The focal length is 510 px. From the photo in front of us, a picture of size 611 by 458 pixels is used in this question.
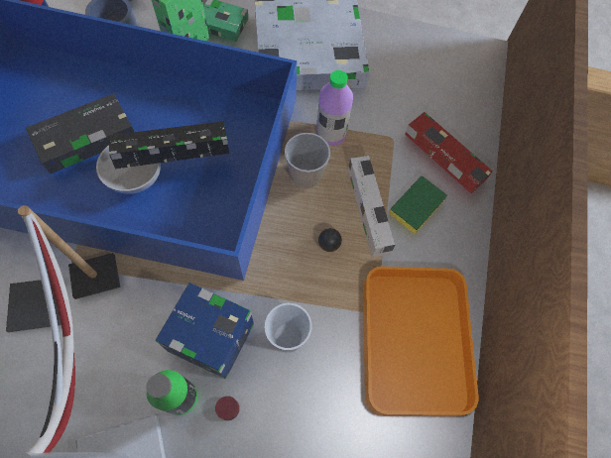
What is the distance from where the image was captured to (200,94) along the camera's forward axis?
3.474 feet

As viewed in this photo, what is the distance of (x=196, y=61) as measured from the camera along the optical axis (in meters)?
1.015

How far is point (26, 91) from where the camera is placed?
1.046 meters

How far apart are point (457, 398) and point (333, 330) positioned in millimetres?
232

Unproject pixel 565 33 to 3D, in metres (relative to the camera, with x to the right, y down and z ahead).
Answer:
(0.418, -0.314, 0.795)

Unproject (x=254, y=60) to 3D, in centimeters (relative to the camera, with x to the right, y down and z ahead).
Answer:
(-9.6, -31.8, 97.3)

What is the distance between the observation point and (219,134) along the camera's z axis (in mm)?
918

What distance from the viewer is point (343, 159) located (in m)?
1.013

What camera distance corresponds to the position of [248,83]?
1039 millimetres

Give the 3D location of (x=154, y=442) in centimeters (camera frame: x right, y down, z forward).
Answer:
(-22.6, 32.0, 78.7)

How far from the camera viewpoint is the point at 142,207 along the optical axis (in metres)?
0.954

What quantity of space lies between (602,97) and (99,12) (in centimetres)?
146.8

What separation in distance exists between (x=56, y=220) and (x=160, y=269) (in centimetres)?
18.1

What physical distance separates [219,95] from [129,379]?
1.864 feet

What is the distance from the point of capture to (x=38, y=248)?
66.6 cm

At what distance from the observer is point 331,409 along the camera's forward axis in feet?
2.710

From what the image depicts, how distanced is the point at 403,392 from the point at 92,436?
18.93 inches
